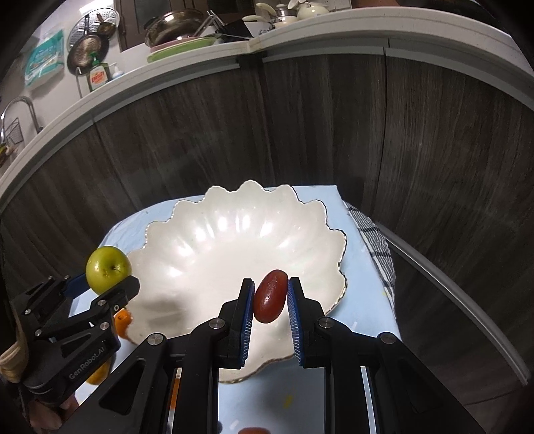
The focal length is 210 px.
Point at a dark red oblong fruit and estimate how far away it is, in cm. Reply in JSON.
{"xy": [270, 296], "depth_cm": 10.4}
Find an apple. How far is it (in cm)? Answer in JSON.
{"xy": [107, 265], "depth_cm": 12.9}
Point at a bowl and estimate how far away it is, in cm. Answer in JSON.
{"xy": [234, 234], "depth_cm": 32.5}
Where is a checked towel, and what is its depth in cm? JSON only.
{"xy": [377, 247], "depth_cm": 27.5}
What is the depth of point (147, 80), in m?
0.309
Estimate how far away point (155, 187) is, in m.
0.487
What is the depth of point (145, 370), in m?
0.044
